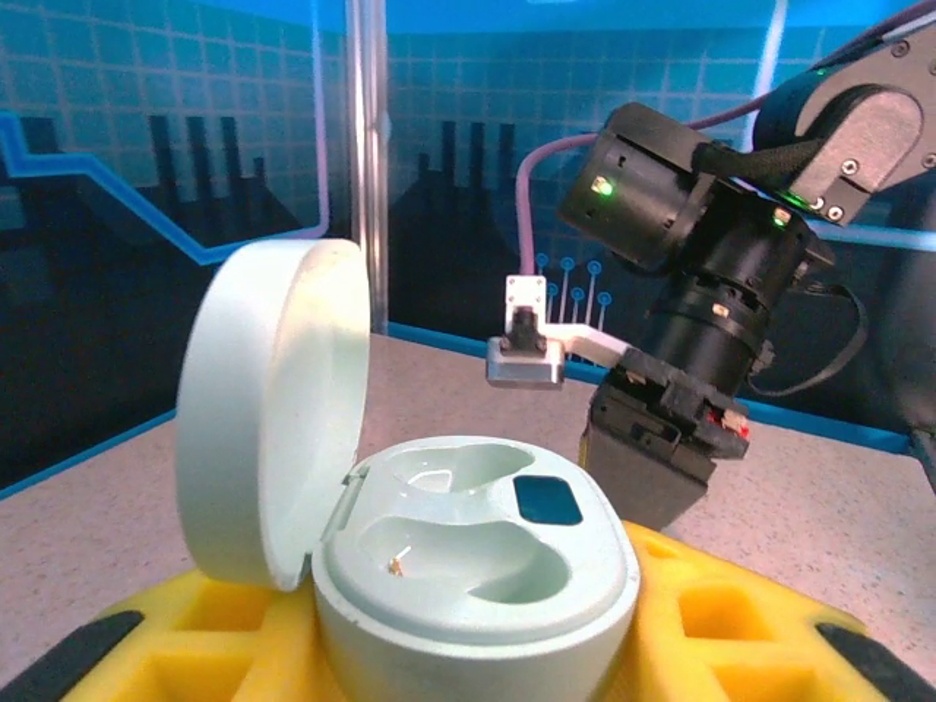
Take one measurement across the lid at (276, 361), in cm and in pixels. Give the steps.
Real size ≈ 3.6 cm
Edges: (243, 582), (295, 239)
Size in the image = √((295 - 243)² + (582 - 239)²) = 347 px
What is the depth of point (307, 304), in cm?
8.4
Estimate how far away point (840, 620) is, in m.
0.06
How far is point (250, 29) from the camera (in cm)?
63.0
